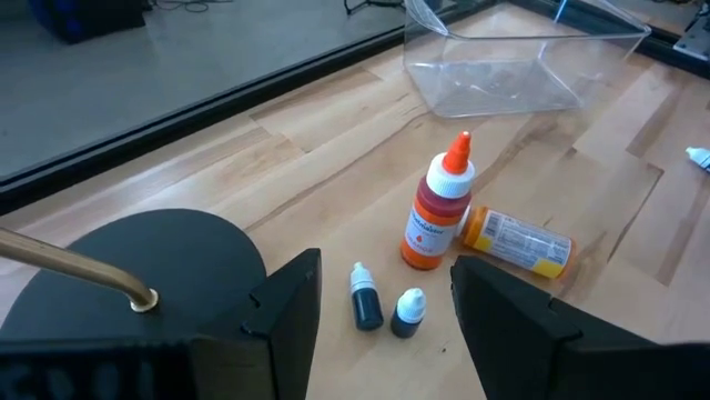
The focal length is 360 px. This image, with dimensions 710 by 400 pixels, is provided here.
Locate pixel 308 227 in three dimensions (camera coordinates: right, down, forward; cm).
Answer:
(-4.4, 2.0, 32.0)

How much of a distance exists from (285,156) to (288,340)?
32.3cm

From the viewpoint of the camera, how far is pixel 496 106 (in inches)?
17.78

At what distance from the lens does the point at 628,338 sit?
6.0cm

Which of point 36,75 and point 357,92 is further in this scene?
point 36,75

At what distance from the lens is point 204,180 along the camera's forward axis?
34.2cm

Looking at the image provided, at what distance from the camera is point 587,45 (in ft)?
1.289

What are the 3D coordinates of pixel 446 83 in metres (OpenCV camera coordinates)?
(0.100, -0.136, 0.406)

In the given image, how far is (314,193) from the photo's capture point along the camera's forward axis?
0.346 meters

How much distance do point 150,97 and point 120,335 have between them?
1.787m

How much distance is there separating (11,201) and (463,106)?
460mm

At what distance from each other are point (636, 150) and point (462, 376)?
0.378m

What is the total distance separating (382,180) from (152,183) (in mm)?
218

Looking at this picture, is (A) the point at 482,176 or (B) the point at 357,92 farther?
(B) the point at 357,92

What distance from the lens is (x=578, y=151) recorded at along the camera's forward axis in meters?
0.427

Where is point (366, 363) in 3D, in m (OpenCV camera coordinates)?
(0.006, 0.111, 0.249)

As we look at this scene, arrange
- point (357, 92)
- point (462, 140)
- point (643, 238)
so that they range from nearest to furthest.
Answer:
point (462, 140) → point (643, 238) → point (357, 92)

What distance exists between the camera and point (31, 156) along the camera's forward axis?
4.415 ft

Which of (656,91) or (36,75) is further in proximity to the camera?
(36,75)

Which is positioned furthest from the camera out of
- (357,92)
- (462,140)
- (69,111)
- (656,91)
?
(69,111)

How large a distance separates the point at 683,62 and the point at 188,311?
2.647 ft

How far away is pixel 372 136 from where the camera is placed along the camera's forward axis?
410 millimetres

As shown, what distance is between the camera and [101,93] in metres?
1.653
